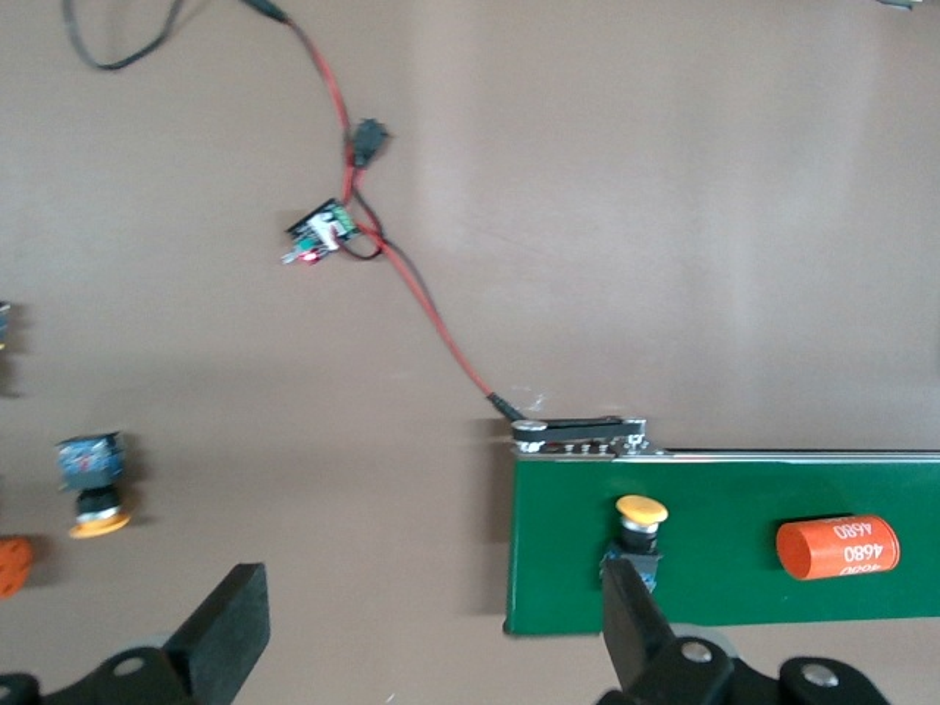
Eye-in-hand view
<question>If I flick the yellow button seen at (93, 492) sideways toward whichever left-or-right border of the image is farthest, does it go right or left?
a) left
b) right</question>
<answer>b)</answer>
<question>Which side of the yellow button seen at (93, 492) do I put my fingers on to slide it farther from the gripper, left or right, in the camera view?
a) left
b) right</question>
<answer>b)</answer>
